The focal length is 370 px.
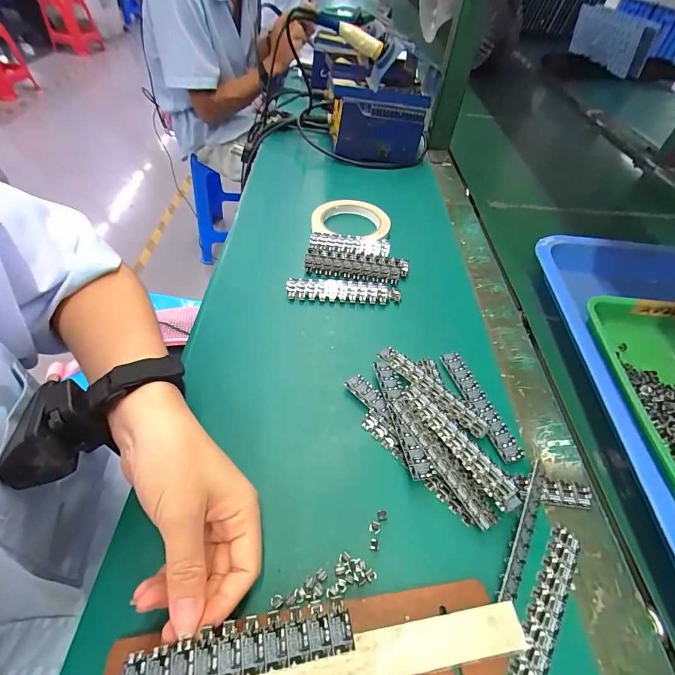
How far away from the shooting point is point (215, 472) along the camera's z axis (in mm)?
212

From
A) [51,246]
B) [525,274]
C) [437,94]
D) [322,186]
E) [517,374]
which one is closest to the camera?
[51,246]

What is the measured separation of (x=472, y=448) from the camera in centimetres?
28.0

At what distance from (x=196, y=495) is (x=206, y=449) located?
0.084 ft

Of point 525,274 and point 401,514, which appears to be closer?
point 401,514

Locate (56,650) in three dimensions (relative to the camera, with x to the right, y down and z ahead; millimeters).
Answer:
(-169, 189, 220)

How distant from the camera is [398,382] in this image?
1.051 ft

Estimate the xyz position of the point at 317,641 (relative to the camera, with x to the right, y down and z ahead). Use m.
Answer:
(-0.010, 0.152, 0.183)

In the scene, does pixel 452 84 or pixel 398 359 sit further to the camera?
pixel 452 84

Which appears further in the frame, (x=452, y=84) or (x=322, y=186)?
(x=452, y=84)

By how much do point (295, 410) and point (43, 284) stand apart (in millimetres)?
207

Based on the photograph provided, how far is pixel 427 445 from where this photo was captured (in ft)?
0.92

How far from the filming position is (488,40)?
3.317ft

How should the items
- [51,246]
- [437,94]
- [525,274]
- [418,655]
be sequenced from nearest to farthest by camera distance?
[418,655] → [51,246] → [525,274] → [437,94]

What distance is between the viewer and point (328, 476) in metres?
0.28

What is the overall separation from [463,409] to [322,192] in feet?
1.24

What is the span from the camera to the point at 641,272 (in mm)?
468

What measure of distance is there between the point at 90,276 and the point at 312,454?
0.735 feet

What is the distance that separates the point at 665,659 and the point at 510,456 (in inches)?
5.30

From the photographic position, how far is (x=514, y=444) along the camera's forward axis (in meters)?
0.29

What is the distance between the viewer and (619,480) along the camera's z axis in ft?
0.98

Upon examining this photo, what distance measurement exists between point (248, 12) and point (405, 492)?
125.3cm

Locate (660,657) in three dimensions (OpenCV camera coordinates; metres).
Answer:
(0.193, 0.192, 0.219)
